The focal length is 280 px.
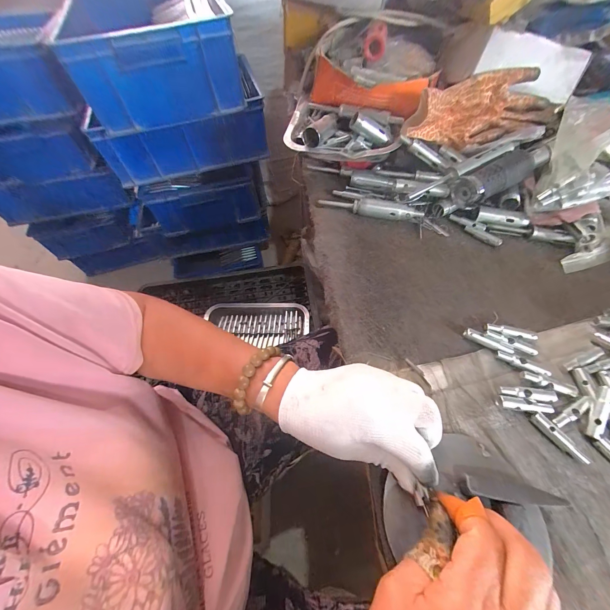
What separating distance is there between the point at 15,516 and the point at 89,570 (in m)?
0.063

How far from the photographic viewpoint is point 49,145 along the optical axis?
792 millimetres

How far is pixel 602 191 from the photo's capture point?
37.3 centimetres

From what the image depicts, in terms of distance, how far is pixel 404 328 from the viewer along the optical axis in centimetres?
32.7

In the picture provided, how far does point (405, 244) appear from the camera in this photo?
1.310 feet

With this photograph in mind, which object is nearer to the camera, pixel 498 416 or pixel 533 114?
pixel 498 416

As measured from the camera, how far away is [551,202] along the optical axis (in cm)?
38.7

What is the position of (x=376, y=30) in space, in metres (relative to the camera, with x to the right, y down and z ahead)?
(0.110, -0.425, 0.431)

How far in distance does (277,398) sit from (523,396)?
0.807 feet

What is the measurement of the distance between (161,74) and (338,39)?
348 mm

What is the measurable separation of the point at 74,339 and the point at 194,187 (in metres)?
0.618

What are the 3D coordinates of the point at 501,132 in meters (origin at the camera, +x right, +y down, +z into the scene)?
(0.290, -0.255, 0.411)

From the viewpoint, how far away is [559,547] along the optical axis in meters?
0.223

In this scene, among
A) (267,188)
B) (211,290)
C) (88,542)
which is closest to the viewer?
(88,542)

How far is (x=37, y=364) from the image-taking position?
20.4 cm

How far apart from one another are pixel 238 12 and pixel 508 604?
117.3 cm

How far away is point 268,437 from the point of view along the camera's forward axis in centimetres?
41.5

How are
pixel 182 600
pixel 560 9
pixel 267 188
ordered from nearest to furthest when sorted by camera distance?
pixel 182 600 < pixel 560 9 < pixel 267 188

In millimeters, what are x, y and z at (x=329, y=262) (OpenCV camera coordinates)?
(32, -57, 373)

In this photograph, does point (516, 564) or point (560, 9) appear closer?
point (516, 564)

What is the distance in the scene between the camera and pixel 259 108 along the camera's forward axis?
2.094 feet

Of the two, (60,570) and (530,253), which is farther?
(530,253)

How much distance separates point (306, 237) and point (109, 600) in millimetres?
774
